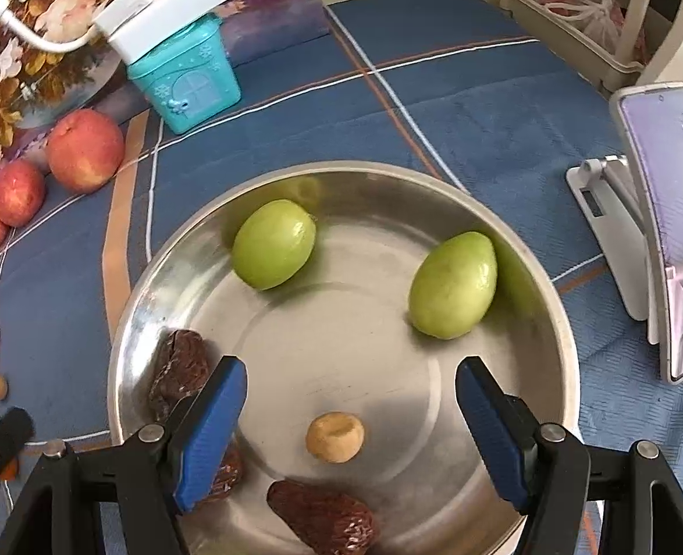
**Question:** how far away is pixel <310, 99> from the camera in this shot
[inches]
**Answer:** 10.2 inches

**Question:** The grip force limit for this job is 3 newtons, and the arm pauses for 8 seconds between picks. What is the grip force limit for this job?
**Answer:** The grip force limit is 3 newtons.

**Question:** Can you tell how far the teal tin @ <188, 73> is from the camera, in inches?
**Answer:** 9.0 inches

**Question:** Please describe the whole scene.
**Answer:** A gripper with blue pads reaches over a shallow metal dish holding two green fruits, some dark wrinkled dried fruits and a small tan piece. The dish rests on a blue cloth with white and orange stripes. Around it are some reddish round fruits, a teal container and a pale framed object on the right.

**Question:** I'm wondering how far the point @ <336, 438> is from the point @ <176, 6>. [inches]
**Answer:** 11.6 inches

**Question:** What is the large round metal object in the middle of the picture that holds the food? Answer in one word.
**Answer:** Plate

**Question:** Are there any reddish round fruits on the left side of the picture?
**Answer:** Yes, there are reddish round fruits at the left.

